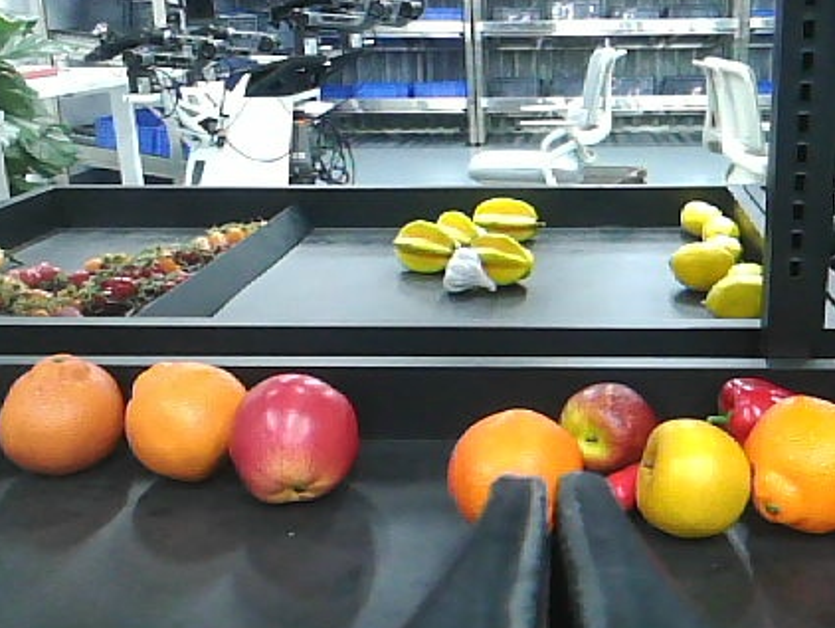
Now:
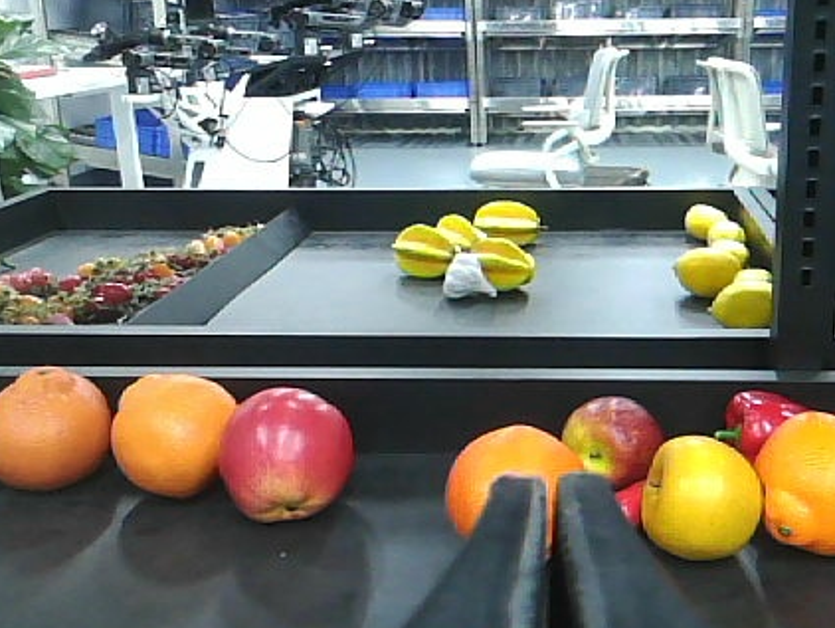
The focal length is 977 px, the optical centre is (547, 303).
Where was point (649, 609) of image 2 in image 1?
on the gripper
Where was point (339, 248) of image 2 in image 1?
[340, 244]
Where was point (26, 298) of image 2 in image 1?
[36, 292]
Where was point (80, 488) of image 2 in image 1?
[95, 471]
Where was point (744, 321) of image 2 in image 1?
[737, 313]
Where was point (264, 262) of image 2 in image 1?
[267, 257]
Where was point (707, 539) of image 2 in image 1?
[698, 518]
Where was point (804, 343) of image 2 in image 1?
[793, 333]
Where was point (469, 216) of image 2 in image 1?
[469, 213]
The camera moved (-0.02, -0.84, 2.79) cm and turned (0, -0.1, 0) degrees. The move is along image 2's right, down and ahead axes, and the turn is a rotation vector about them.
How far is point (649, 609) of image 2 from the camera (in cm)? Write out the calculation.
Same point in image 1: it moves with the camera, so can't triangulate
Depth ~ 8.6 cm
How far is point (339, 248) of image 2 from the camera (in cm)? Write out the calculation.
Same point in image 1: (340, 244)
Lens distortion: small
With the camera's turn undone = (340, 244) rotated by (0, 0.1, 0) degrees = (342, 244)
Shift in y = 244 - 248 = -4 px, too small to triangulate
Depth ~ 154.1 cm
